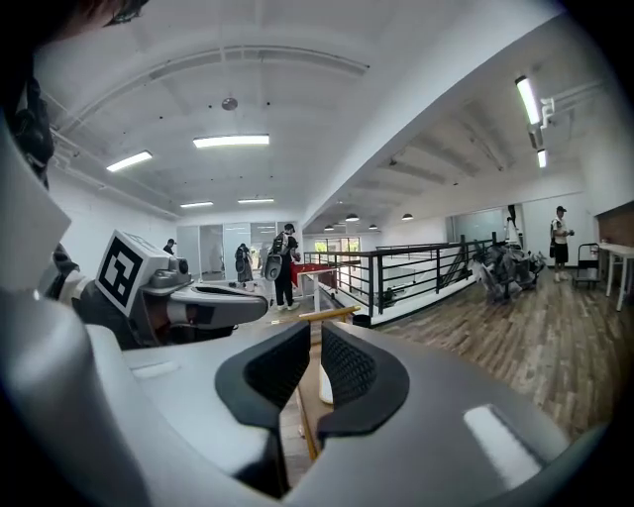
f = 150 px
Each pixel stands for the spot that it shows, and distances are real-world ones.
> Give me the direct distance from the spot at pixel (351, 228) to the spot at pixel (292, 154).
3.51 m
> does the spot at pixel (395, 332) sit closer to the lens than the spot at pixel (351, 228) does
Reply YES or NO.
YES
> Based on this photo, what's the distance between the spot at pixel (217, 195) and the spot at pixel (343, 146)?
5.04 m
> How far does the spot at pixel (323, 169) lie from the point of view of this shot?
3.36 m
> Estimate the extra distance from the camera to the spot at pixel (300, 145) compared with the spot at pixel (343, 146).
1.01 m
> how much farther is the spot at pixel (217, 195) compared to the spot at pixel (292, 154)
1.26 m
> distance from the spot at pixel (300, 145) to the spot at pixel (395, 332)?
4.19 m
